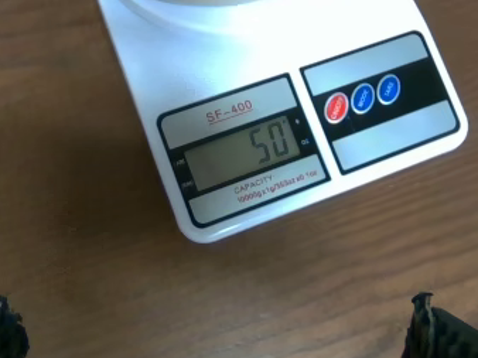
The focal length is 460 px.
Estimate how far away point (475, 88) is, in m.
0.249
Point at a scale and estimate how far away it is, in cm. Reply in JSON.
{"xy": [292, 87], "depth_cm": 22.0}
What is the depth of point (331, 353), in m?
0.211
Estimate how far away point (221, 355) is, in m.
0.207
